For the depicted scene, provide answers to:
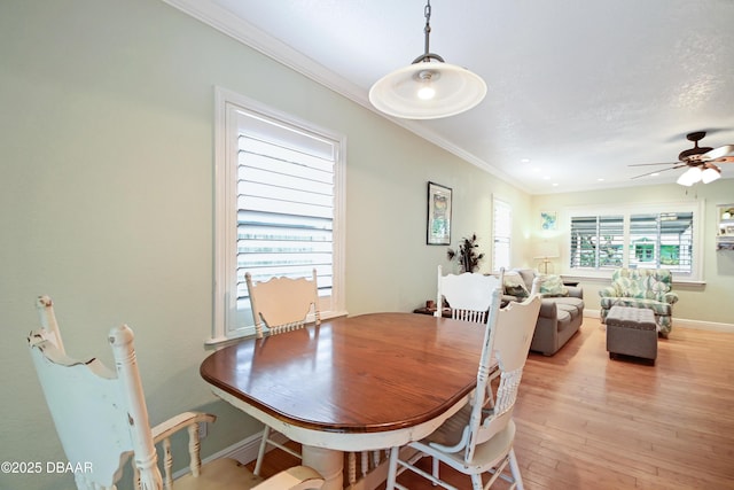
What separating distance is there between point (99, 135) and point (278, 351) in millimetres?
1252

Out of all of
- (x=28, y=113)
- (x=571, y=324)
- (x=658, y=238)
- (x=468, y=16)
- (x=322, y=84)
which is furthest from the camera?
(x=658, y=238)

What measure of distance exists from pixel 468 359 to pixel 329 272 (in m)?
1.34

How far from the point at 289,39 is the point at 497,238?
4.48 m

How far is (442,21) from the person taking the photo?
72.3 inches

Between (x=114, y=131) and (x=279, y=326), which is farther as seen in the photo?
(x=279, y=326)

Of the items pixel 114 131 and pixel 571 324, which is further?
pixel 571 324

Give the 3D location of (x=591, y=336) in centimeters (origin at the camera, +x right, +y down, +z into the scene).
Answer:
(337, 138, 489)

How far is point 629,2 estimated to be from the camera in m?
1.68

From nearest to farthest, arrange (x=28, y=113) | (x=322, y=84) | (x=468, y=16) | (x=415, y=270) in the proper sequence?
(x=28, y=113) → (x=468, y=16) → (x=322, y=84) → (x=415, y=270)

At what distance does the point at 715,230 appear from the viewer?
5.32 meters

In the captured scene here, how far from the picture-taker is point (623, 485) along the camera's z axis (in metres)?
1.78

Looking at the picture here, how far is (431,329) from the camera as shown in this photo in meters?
1.90

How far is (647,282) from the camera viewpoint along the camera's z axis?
5.33 m

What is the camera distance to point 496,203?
17.6ft

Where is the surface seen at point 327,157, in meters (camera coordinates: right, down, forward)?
(-0.30, -0.66, 2.46)

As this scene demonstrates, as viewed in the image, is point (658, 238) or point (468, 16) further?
point (658, 238)

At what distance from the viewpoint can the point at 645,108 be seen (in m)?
2.92

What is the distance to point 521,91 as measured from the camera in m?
2.66

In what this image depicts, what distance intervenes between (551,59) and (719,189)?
5.48 m

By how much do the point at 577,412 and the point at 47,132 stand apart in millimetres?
3698

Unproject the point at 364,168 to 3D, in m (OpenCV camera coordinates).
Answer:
(-0.02, -0.67, 2.82)

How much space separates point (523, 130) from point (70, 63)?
3.68 m
